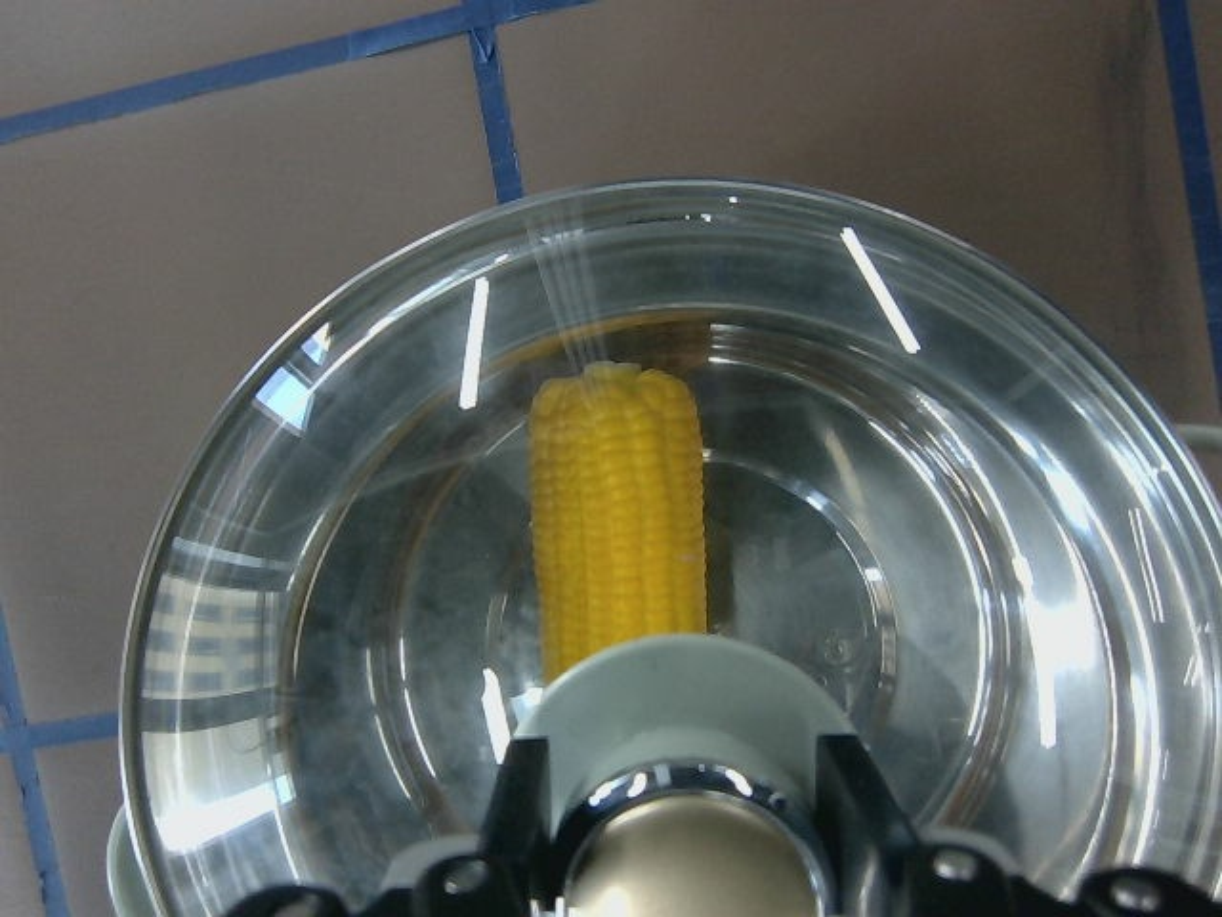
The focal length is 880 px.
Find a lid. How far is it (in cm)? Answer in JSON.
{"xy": [344, 574], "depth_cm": 23.1}
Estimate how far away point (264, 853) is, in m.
0.21
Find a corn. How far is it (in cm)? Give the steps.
Location: (617, 516)
Endpoints: (530, 523), (704, 515)
Span in the image = √((704 − 530)² + (523 − 515)²) = 174 px
True span ≈ 4.9 cm
Depth = focal length × true span ÷ span in the image = 880 × 4.9 ÷ 174 = 24.8 cm
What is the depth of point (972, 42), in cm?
30.9
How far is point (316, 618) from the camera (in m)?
0.23
